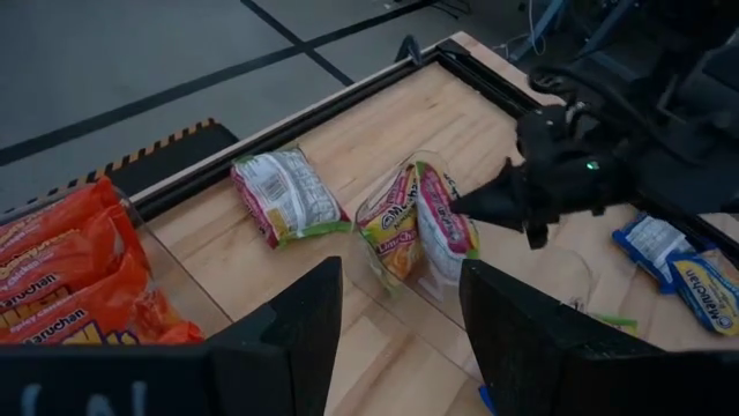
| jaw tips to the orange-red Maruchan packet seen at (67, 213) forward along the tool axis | 18.4 cm |
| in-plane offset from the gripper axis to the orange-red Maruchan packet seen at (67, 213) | 25.8 cm to the left and 4.8 cm down |
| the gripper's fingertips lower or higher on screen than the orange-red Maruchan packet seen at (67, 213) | lower |
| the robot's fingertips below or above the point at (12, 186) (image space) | below |
